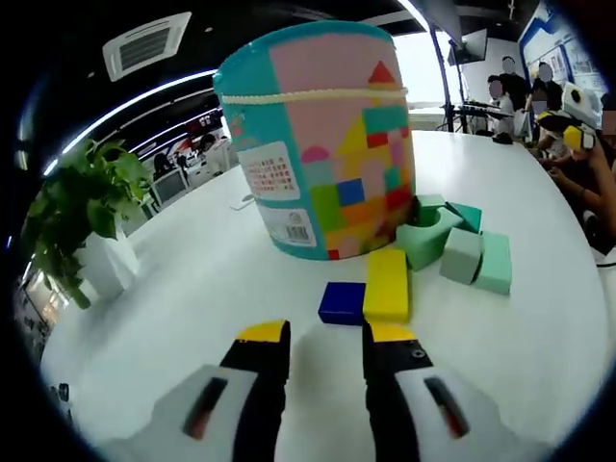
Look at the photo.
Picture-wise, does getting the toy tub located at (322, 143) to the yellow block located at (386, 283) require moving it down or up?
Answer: down
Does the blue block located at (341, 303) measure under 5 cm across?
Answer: Yep.
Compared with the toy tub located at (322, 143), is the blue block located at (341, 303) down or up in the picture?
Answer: down
